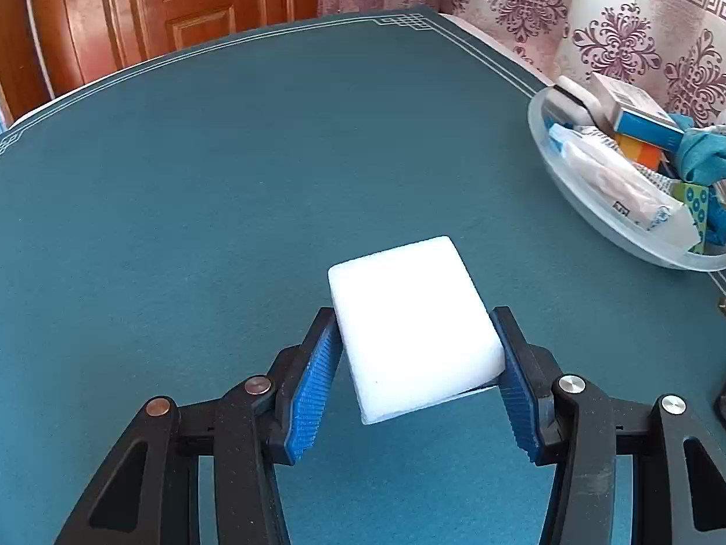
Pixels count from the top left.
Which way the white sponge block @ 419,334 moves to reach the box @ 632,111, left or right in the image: right.
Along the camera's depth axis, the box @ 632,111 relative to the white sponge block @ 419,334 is farther.
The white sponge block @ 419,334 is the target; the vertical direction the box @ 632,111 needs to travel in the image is down.
